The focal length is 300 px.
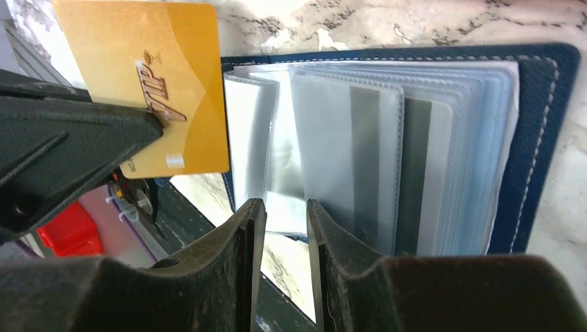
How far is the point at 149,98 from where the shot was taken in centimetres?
12.7

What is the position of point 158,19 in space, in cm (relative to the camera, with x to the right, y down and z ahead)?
(-5.0, -5.4, 10.8)

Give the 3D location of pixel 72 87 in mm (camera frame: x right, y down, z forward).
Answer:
(-95, -34, 127)

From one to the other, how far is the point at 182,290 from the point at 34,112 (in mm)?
113

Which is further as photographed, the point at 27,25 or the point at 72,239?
the point at 72,239

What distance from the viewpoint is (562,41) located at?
0.244 feet

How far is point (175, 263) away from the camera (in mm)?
71

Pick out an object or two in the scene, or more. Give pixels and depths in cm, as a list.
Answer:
- card holder (547, 138): 8.2 cm
- gold credit card (145, 83): 12.2 cm
- grey card (415, 173): 10.3 cm

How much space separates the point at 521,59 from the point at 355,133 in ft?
0.178

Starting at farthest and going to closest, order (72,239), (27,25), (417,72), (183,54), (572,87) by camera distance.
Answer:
(72,239) → (27,25) → (183,54) → (417,72) → (572,87)

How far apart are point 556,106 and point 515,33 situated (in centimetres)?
2.2

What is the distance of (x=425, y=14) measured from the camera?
0.091 metres

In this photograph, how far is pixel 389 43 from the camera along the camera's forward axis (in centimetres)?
10.1

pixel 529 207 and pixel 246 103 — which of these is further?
pixel 246 103

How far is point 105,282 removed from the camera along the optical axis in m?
0.033

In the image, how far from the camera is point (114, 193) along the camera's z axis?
1.328ft

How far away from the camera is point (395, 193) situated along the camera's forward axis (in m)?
0.112

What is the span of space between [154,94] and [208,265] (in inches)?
3.49
